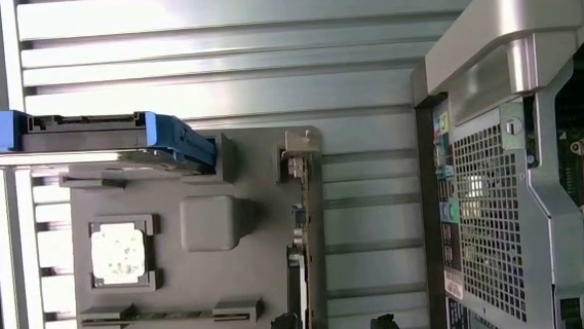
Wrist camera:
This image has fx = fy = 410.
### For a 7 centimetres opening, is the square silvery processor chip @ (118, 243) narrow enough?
Yep.

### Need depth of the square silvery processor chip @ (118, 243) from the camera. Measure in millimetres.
The square silvery processor chip @ (118, 243) sits about 333 millimetres away.

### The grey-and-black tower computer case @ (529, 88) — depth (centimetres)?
Approximately 19.6 centimetres.

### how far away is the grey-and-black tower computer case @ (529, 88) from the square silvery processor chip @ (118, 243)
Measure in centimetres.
Estimated: 31.2 centimetres.

